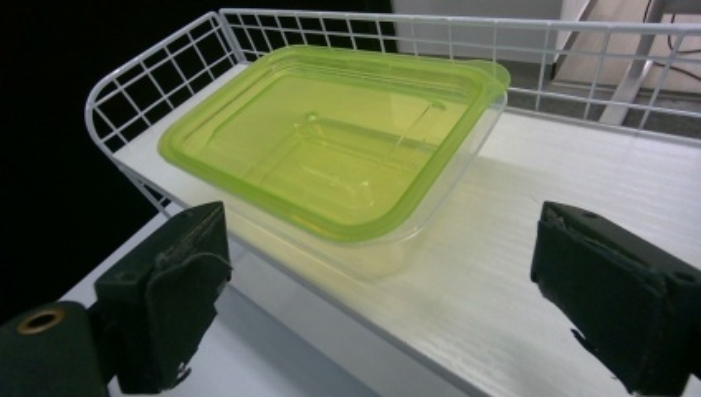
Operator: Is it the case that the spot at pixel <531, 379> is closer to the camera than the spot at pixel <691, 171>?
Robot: Yes.
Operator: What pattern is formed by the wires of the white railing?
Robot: The wires form a grid of rectangular openings.
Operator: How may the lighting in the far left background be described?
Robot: Very dark, nearly black
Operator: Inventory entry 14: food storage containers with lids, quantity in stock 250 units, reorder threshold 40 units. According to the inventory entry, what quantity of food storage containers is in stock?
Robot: 250 units
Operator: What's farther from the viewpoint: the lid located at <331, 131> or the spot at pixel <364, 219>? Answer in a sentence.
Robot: Between the spot at pixel <364, 219> and the lid located at <331, 131>, the one that lies farther from the camera is the lid located at <331, 131>.
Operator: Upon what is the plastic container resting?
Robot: On a white shelf
